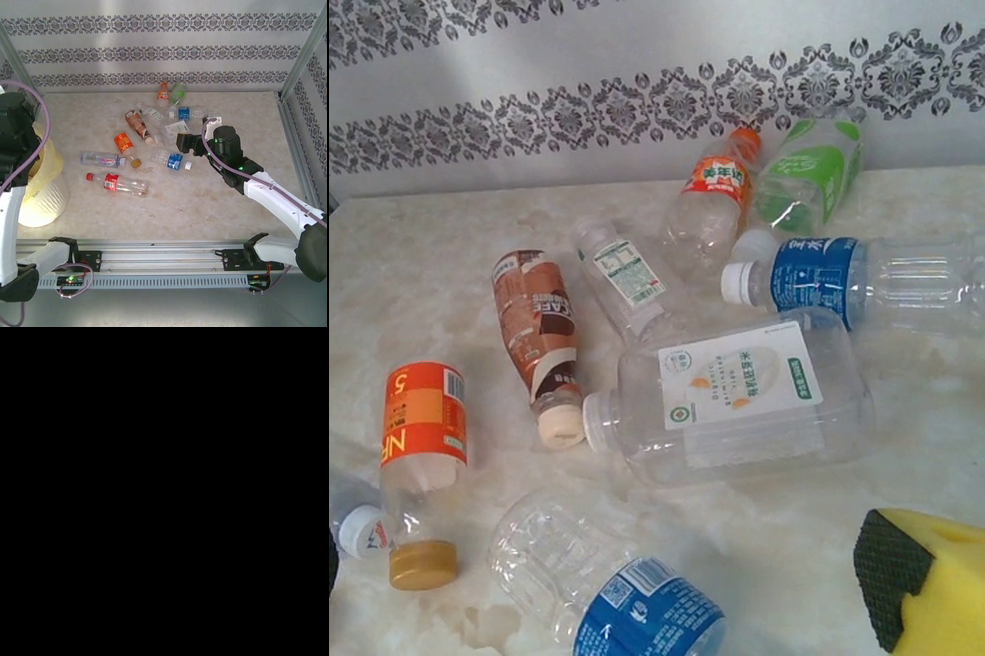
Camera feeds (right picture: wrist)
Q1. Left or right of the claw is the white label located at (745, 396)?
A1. It's right for the white label located at (745, 396).

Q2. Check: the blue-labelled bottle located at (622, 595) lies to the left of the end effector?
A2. No

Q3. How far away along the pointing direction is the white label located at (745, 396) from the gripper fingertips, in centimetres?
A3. Around 18.8 cm to go.

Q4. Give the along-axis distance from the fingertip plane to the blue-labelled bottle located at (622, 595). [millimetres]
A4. Something like 100 mm.

